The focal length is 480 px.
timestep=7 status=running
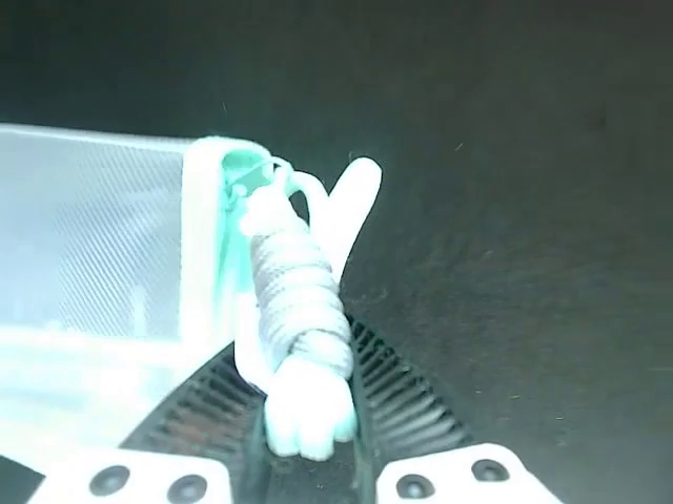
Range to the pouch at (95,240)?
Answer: about 21.5 cm
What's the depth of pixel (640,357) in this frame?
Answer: about 25.1 cm
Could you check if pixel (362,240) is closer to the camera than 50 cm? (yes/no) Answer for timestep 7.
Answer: yes
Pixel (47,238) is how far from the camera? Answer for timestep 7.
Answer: about 21.6 cm
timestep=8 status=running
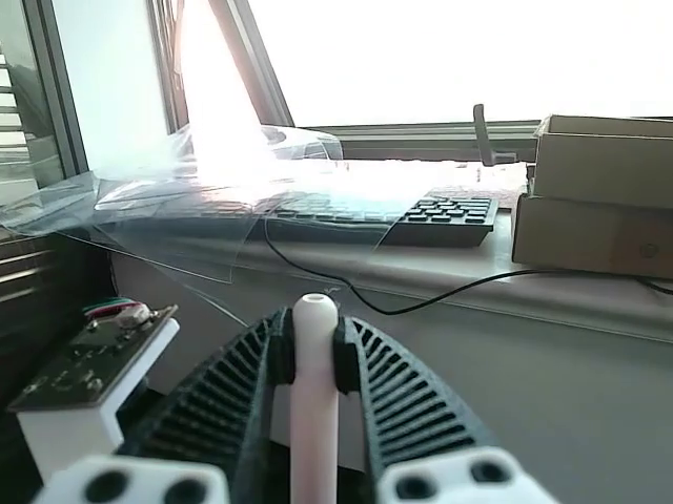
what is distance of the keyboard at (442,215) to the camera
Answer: about 44.9 cm
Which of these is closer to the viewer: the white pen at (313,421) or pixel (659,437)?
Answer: the white pen at (313,421)
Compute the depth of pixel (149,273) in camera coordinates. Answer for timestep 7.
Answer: about 21.7 cm
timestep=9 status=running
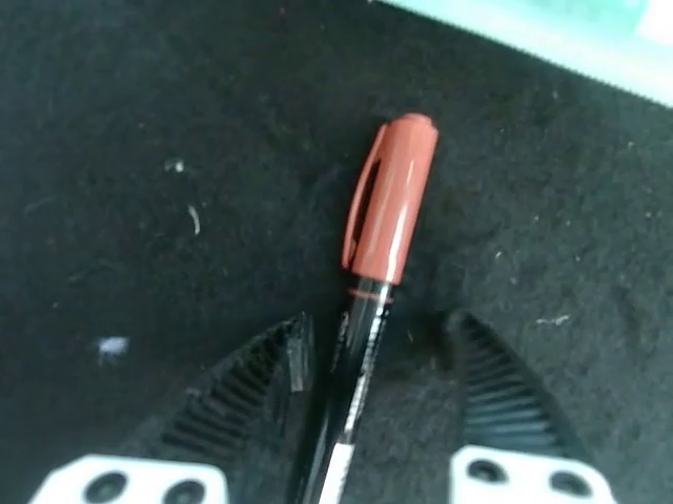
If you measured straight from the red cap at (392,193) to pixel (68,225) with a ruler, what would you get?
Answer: about 8.8 cm
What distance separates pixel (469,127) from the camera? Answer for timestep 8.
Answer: about 83.3 cm
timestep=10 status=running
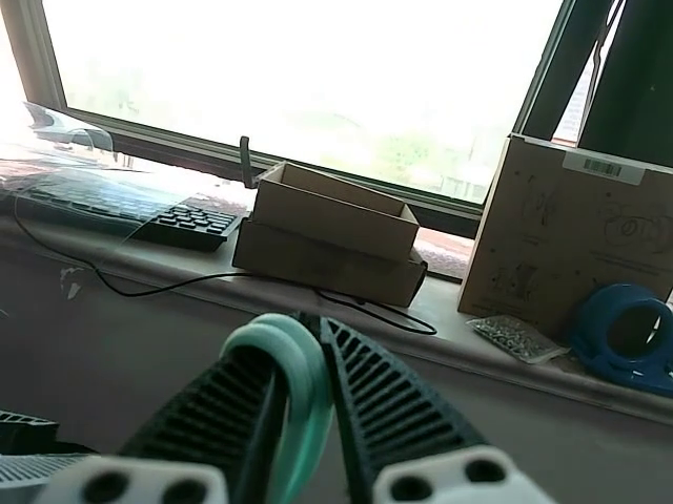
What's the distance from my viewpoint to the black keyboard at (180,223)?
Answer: about 54.3 cm
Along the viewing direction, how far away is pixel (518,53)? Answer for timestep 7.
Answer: about 23.8 cm
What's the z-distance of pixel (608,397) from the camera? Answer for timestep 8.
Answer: about 35.9 cm
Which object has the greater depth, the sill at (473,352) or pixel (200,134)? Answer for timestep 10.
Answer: pixel (200,134)
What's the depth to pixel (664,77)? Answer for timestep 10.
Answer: about 60.6 cm
